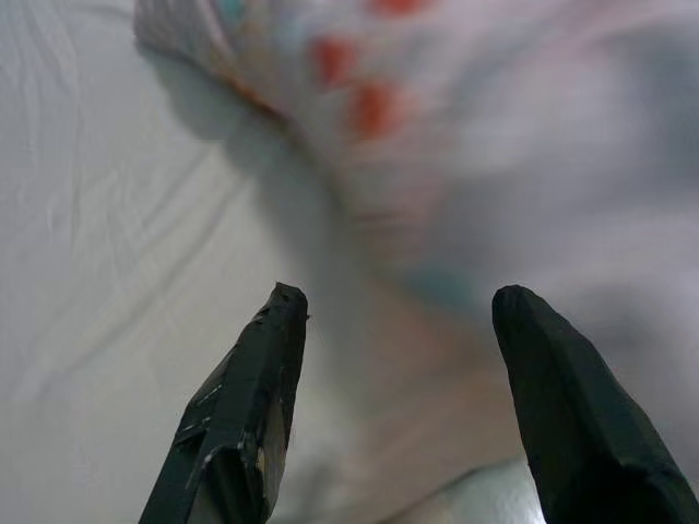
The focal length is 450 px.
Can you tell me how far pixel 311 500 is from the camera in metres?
0.260

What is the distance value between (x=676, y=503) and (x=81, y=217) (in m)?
0.408

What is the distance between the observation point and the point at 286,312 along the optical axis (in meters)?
0.091

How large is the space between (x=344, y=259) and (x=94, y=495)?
0.196 meters

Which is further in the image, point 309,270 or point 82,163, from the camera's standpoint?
point 82,163

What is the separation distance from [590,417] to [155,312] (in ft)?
0.950

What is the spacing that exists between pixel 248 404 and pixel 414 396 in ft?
0.650

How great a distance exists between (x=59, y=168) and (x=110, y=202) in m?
0.080

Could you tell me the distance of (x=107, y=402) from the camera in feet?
0.890

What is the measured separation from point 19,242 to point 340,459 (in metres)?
0.306

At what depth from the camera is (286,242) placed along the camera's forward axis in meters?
0.320

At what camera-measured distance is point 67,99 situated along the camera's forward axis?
1.511 ft

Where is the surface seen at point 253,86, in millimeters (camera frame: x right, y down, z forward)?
(-82, -148, 376)

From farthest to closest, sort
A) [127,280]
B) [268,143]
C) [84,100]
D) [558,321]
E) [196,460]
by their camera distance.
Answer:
[84,100], [268,143], [127,280], [558,321], [196,460]

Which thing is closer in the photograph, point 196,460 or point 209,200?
point 196,460

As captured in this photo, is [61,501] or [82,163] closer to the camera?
[61,501]

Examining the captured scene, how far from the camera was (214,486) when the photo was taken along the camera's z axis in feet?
0.202

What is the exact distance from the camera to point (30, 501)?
0.246m

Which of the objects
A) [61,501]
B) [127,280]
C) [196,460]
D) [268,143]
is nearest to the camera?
[196,460]

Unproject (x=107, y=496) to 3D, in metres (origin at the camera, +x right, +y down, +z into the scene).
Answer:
(-0.133, 0.127, 0.242)

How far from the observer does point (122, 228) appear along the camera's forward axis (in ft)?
1.148

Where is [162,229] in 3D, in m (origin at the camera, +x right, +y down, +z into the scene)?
(-0.146, -0.025, 0.344)

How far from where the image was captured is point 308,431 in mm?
248
